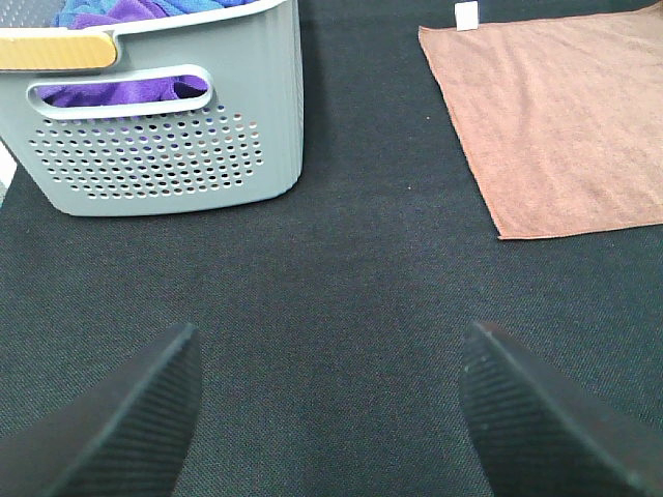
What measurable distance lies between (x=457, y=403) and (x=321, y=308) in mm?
121

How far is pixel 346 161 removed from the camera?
20.01 inches

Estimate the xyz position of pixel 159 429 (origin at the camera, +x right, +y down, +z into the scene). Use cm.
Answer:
(-3.1, 3.8, 9.5)

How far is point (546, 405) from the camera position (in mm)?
83

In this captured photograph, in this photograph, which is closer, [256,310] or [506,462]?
[506,462]

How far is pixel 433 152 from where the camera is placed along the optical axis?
0.513m

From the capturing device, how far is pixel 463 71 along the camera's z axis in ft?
1.959

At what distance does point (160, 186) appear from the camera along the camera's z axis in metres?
0.429

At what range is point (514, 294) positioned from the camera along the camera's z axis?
408 millimetres

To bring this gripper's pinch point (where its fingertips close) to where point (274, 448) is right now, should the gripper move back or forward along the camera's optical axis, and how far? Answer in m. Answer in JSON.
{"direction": "forward", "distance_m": 0.217}

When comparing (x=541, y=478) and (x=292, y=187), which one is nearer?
(x=541, y=478)

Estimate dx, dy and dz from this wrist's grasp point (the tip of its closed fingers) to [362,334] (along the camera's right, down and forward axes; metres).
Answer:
(0.025, 0.051, 0.268)

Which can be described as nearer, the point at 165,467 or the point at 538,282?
the point at 165,467

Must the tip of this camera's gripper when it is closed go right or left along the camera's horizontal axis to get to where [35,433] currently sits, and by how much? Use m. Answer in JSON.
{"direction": "left", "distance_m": 0.042}

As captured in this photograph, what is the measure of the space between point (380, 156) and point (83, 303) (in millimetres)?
297

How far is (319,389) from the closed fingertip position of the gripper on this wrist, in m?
0.255

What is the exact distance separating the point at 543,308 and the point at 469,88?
0.281m

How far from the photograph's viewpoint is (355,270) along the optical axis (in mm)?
425

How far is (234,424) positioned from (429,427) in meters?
0.131

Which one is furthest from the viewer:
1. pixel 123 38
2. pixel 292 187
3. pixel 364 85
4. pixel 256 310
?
pixel 364 85

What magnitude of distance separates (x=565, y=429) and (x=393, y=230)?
1.238ft

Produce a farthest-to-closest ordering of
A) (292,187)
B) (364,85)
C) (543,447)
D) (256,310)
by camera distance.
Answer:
(364,85) > (292,187) > (256,310) > (543,447)

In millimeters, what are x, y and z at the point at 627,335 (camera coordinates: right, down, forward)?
(222, 82, 385)

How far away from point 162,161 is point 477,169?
0.952 ft

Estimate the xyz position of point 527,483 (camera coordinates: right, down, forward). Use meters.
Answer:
(0.034, 0.044, 0.088)

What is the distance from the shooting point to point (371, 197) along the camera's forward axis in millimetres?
477

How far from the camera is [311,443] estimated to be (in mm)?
339
